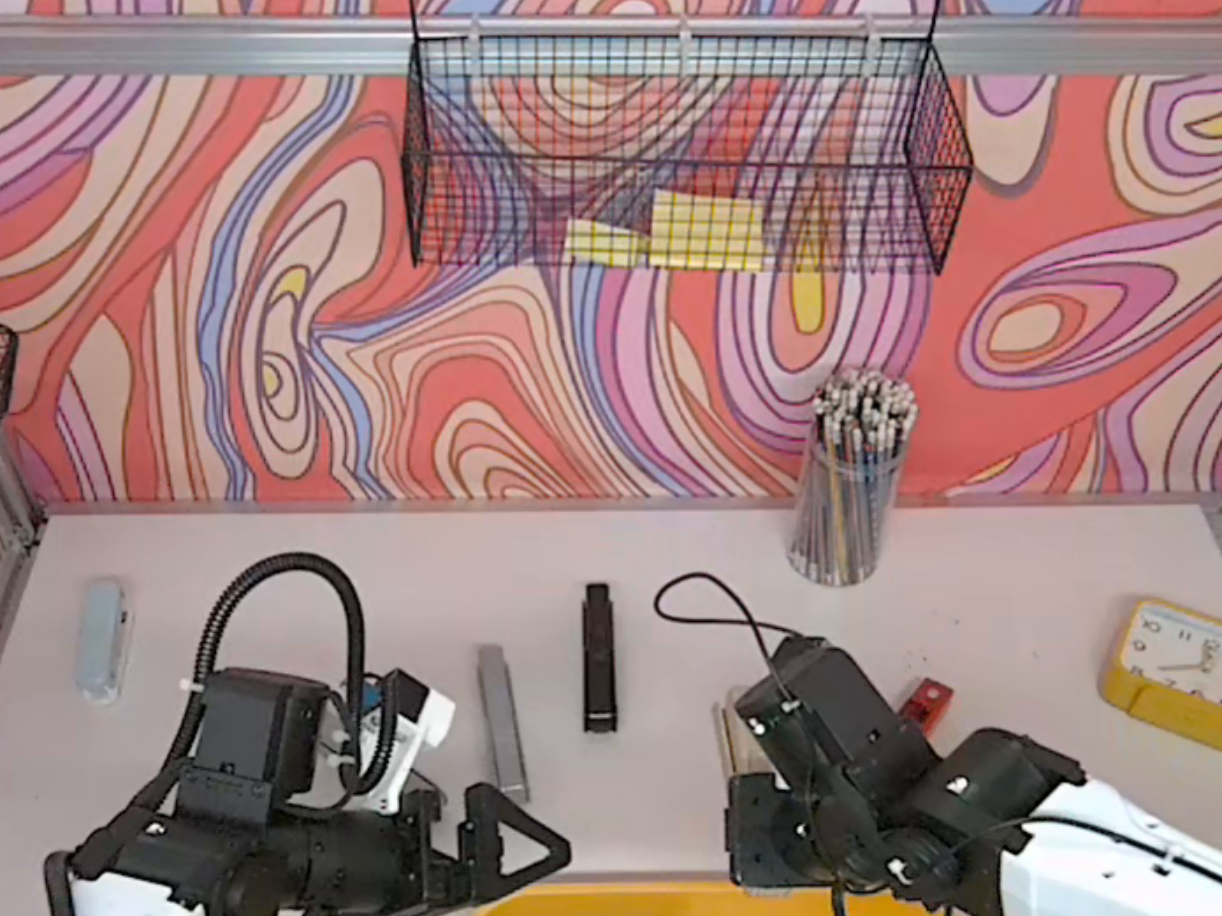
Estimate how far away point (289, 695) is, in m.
0.67
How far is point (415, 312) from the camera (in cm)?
111.3
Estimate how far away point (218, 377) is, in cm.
116.0
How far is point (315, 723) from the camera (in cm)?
68.5
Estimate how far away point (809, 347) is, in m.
1.15
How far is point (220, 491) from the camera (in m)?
1.26
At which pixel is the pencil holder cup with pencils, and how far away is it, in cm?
(864, 421), 103.8 cm
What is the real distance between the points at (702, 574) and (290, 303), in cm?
59.6
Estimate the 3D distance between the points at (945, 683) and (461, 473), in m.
0.50
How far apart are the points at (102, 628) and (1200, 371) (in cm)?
99.3
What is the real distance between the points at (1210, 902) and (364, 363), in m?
0.85
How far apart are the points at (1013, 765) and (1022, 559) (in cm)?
65.2
